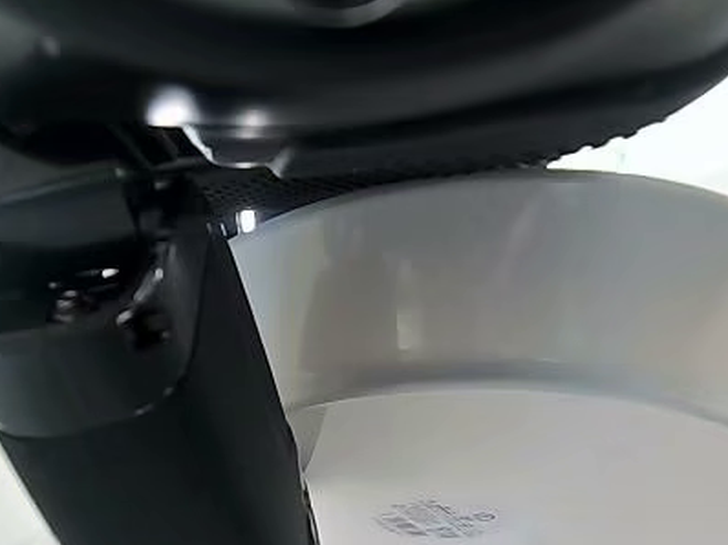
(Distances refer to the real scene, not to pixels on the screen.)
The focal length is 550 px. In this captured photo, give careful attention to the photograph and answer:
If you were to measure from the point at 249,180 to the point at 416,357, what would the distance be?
4.3 centimetres

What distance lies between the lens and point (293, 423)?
114mm

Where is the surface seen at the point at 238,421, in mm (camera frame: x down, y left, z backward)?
(18, 15, -64)

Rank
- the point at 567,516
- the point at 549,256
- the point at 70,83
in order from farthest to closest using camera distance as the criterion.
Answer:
the point at 567,516
the point at 549,256
the point at 70,83

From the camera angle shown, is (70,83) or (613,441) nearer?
(70,83)

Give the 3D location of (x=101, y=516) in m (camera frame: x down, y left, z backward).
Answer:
(0.029, 0.031, -0.059)

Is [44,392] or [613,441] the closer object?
[44,392]

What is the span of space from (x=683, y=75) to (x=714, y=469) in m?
0.10

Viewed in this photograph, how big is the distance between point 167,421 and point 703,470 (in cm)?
11.9

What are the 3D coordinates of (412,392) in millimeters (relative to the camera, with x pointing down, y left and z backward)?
(22, -9, -103)

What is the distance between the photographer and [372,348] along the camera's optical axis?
10.4 cm

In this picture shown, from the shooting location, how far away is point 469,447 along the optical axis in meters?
0.12

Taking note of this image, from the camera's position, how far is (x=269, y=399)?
0.240 feet

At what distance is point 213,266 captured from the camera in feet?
0.21

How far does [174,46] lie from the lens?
49 millimetres

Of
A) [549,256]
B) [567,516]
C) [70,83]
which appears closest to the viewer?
[70,83]

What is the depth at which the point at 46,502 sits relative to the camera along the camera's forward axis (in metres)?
0.06

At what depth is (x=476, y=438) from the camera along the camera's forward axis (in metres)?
0.12

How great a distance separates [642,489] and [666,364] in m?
0.04

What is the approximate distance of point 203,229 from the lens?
6.3cm

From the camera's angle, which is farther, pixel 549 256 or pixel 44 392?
pixel 549 256

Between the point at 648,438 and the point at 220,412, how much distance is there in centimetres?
9.2

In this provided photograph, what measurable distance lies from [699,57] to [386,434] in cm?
8.3
